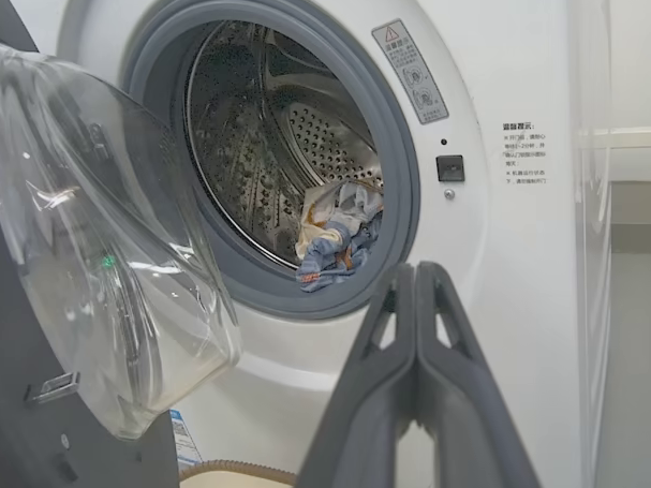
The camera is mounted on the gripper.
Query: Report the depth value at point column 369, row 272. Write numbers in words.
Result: forty-eight centimetres
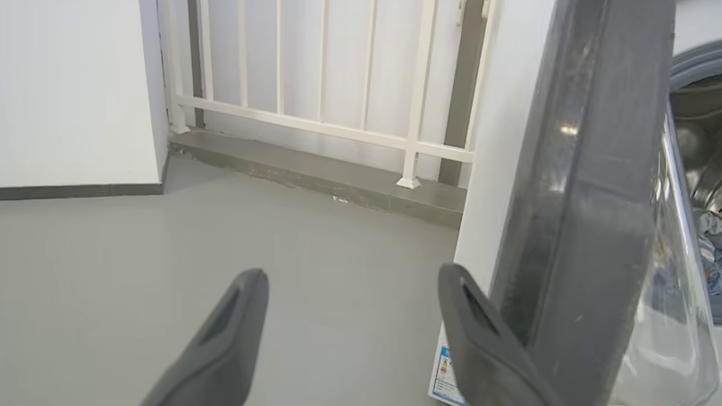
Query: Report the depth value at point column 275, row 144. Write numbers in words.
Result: one hundred sixty-three centimetres
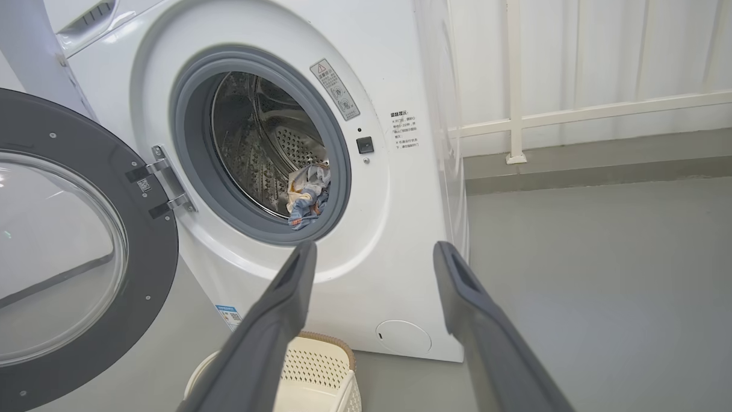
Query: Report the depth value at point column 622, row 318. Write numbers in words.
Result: fifty-four centimetres
